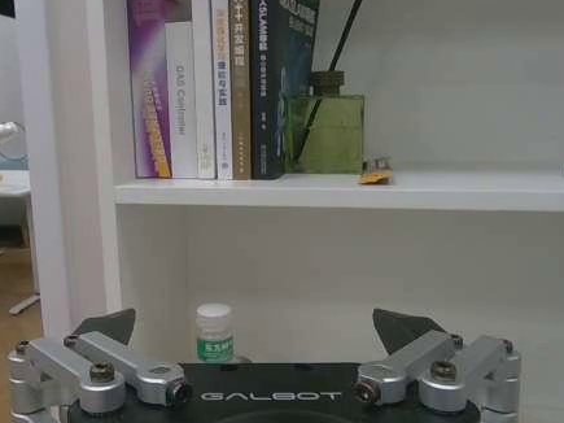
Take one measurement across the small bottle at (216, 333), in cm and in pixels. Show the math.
True size ≈ 3.7 cm
Opposite edges: (197, 333), (231, 333)
Size in pixels = 231 − 197 = 34 px
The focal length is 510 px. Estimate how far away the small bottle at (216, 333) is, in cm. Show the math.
Distance from the camera = focal length × true size ÷ size in pixels = 510 × 3.7 ÷ 34 = 55.5 cm
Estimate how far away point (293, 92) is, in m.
0.620
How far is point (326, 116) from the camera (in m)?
0.583
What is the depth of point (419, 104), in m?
0.677
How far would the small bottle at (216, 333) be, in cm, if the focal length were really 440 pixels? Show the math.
Distance from the camera = focal length × true size ÷ size in pixels = 440 × 3.7 ÷ 34 = 47.9 cm
